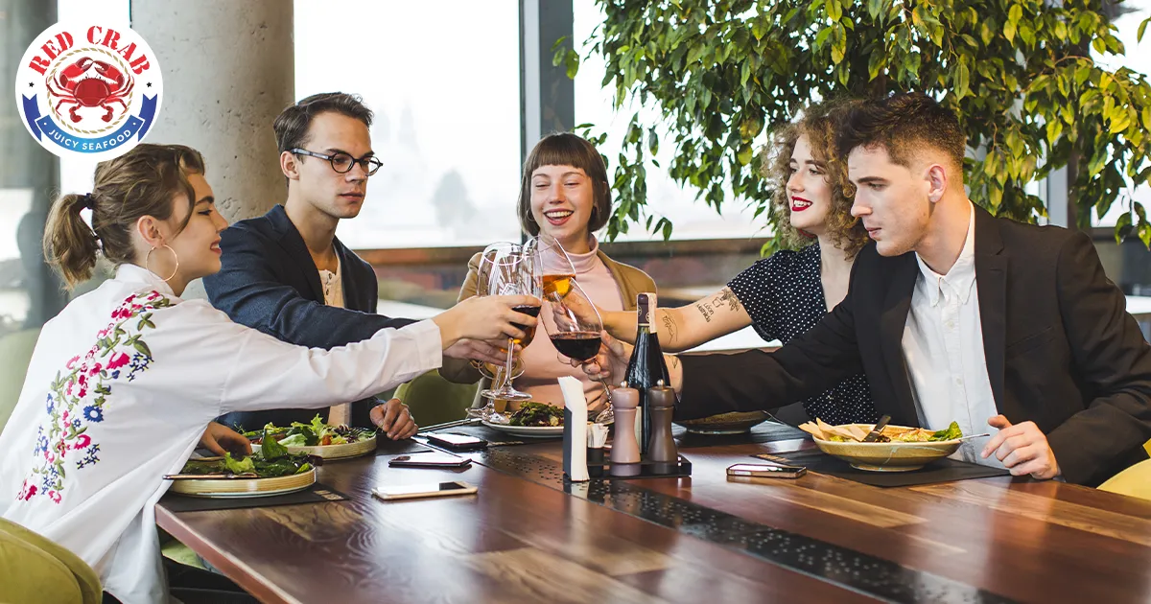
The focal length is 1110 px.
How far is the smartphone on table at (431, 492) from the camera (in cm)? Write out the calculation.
Edge pixels: (373, 495), (476, 486)
True span: about 17.5 cm
Apparent span = sqrt((476 - 373)^2 + (495 - 486)^2) = 103 px
Depth = focal length * true span / apparent span = 1110 * 17.5 / 103 = 188.6 cm
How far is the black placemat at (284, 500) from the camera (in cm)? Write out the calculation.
Edge pixels: (158, 503), (342, 493)
True span: about 30.8 cm
Apparent span = sqrt((342 - 158)^2 + (503 - 493)^2) = 184 px
Depth = focal length * true span / apparent span = 1110 * 30.8 / 184 = 185.8 cm
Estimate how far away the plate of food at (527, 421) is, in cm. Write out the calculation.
Edge pixels: (481, 420), (564, 420)
True span: about 18.9 cm
Apparent span = 564 - 481 = 83 px
Depth = focal length * true span / apparent span = 1110 * 18.9 / 83 = 252.8 cm
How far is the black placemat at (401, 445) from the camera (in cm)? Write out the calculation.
Edge pixels: (377, 445), (434, 451)
True span: about 12.8 cm
Apparent span = sqrt((434 - 377)^2 + (451 - 445)^2) = 57 px
Depth = focal length * true span / apparent span = 1110 * 12.8 / 57 = 249.3 cm
